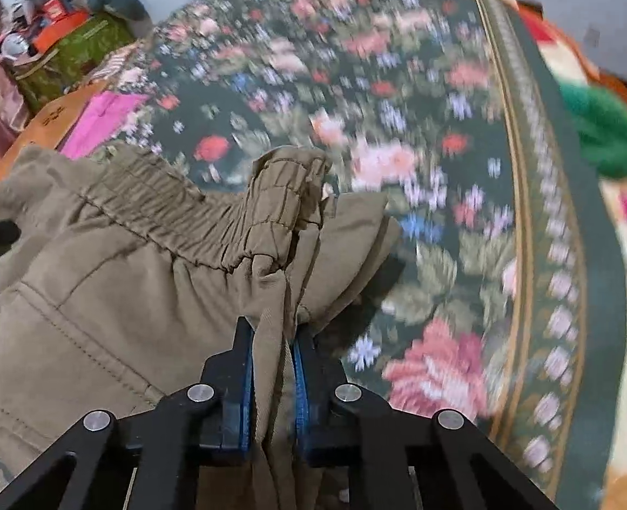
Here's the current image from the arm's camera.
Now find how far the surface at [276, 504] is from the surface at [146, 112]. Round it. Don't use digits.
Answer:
Fourteen inches.
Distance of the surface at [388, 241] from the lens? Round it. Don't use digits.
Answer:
Six inches.
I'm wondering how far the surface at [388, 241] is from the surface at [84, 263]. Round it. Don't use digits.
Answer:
Six inches.
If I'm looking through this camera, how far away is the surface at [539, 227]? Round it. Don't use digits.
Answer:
Six inches.
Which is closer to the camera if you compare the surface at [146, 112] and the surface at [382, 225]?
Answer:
The surface at [382, 225].
